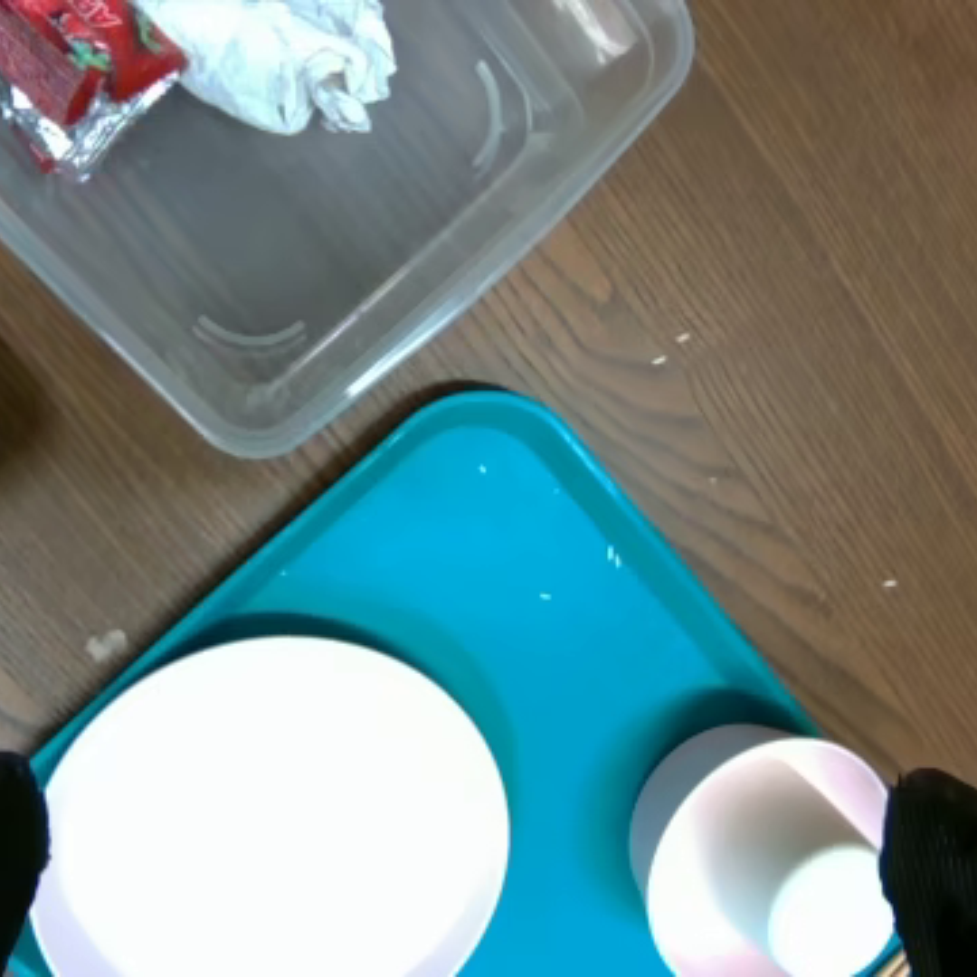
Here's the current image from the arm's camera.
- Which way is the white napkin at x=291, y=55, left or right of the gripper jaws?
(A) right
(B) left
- (B) left
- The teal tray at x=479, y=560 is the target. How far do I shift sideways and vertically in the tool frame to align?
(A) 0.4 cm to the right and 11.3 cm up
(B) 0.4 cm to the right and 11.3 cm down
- (B) 0.4 cm to the right and 11.3 cm down
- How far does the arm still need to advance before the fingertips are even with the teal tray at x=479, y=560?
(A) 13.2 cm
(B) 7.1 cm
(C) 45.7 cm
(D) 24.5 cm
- (D) 24.5 cm
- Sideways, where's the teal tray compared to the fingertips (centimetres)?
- 0.4 cm to the right
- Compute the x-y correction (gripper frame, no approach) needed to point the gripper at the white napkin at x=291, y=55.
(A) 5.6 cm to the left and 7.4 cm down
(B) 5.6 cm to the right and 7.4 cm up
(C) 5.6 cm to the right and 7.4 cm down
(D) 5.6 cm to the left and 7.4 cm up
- (D) 5.6 cm to the left and 7.4 cm up
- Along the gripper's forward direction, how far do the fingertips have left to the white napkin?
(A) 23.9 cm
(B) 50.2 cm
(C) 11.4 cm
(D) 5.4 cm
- (A) 23.9 cm
